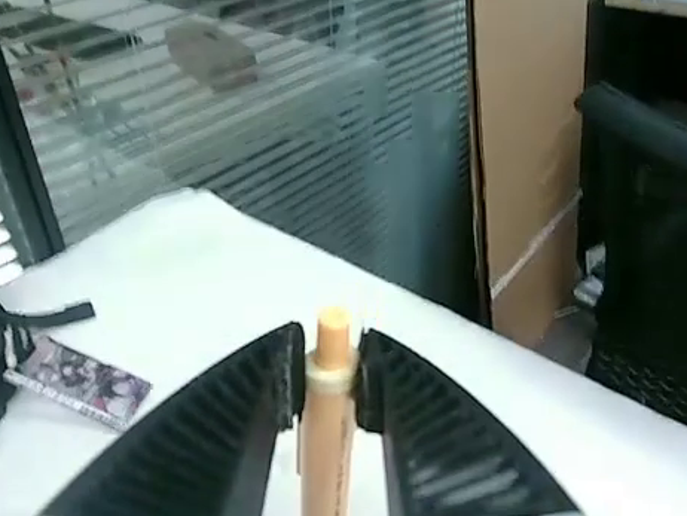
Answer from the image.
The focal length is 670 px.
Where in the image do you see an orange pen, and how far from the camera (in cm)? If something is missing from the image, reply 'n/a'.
327,475, 15.2 cm

